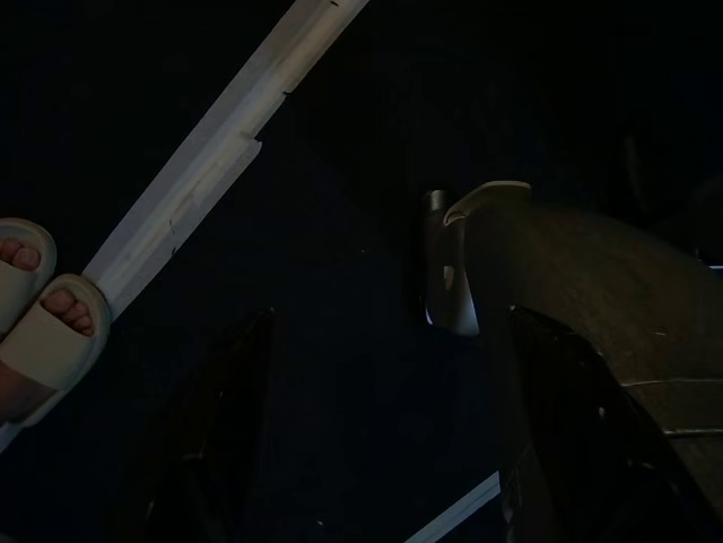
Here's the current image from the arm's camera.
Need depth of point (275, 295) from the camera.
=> around 59.5 centimetres
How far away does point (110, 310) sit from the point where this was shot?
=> around 56.7 centimetres
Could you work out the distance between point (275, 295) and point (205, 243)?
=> around 10.8 centimetres
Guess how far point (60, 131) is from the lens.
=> around 52.3 centimetres
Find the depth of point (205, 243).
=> around 56.6 centimetres
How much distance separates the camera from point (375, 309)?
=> around 62.0 centimetres
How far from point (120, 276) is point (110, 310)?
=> around 4.6 centimetres
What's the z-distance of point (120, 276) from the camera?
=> around 55.8 centimetres
